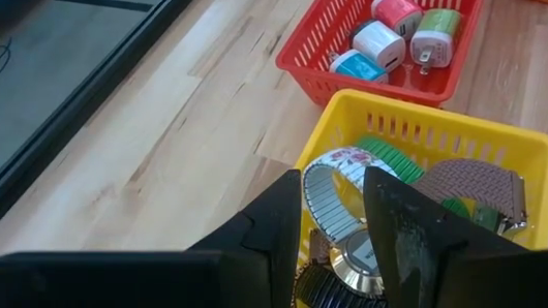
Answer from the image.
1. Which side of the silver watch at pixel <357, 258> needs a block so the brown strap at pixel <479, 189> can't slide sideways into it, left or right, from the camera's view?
Right.
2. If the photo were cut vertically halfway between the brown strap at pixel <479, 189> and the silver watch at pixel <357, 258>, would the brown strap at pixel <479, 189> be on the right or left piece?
Right.
